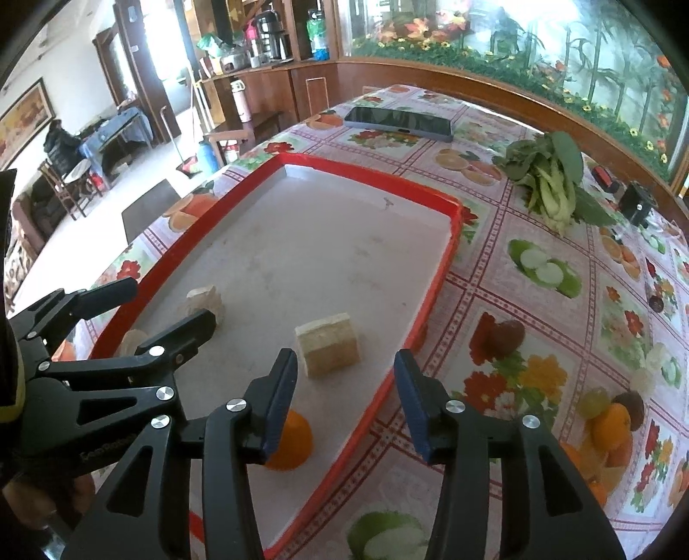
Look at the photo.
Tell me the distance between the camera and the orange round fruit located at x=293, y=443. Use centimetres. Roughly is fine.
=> 11cm
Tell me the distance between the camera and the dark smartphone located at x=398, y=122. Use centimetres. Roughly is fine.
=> 33cm
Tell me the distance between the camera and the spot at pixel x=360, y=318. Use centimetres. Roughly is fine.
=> 18cm
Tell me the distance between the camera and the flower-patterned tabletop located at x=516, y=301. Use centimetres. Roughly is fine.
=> 18cm
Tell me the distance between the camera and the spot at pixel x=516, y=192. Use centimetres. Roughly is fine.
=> 25cm
